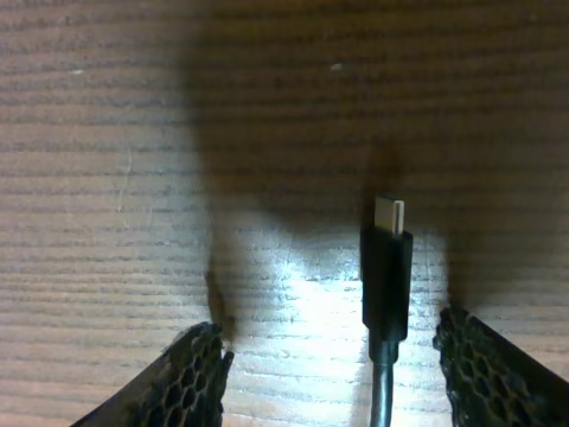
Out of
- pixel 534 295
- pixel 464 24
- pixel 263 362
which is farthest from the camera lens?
pixel 263 362

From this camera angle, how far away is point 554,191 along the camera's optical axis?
7.4 centimetres

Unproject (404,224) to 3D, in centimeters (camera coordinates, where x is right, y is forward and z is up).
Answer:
(2.6, 8.2, -0.2)

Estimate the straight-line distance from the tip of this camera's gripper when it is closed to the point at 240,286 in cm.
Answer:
2.5

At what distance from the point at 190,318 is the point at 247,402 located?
34 millimetres

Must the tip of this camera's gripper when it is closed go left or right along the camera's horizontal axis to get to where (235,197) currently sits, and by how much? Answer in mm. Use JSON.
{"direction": "left", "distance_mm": 19}

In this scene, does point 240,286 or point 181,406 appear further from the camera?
point 240,286

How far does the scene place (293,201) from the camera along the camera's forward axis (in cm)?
8.4

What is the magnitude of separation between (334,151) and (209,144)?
0.085 feet

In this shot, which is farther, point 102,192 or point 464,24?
point 102,192

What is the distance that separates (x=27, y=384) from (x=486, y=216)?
14.0 cm

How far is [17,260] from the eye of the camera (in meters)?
0.102

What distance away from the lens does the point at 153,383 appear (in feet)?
0.226

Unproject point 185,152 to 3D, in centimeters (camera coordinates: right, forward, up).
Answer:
(-2.0, 8.2, 1.3)

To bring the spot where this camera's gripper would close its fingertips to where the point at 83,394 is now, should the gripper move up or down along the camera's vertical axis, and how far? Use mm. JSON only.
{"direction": "down", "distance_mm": 21}

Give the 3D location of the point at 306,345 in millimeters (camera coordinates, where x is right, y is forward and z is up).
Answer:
(6, 102, -35)

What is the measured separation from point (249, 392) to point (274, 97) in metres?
0.084

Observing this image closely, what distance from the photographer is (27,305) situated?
109mm

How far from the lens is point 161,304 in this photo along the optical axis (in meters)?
0.102

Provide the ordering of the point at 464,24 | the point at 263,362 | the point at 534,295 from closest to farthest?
the point at 464,24 < the point at 534,295 < the point at 263,362

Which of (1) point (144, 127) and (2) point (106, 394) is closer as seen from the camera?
(1) point (144, 127)

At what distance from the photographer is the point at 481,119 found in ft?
0.230

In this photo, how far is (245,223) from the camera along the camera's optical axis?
8.8 centimetres

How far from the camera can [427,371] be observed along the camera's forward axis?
0.100 m

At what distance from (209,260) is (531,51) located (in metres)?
0.079

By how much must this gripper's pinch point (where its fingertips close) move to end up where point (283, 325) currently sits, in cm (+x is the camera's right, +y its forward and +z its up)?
(-0.8, 0.5, 0.5)
